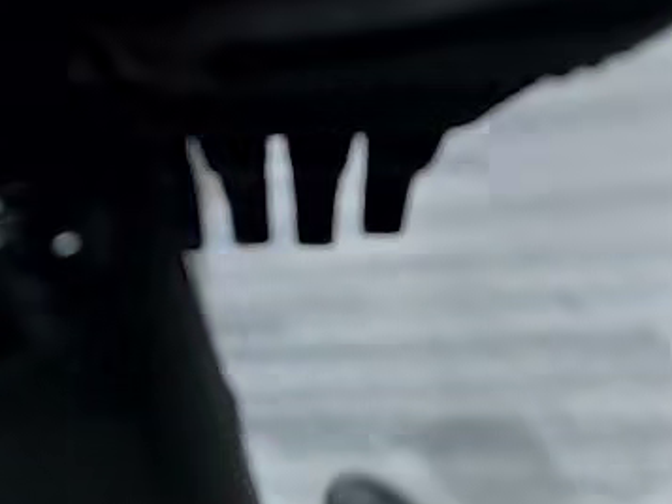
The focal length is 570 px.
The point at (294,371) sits 0.62 m from the camera.
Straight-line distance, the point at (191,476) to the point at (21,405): 0.03 m.
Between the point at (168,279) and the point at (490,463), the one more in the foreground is the point at (168,279).
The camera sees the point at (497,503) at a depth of 0.54 m.
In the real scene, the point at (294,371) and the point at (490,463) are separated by 0.22 m, point to point.
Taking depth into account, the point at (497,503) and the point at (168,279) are 0.54 m apart.
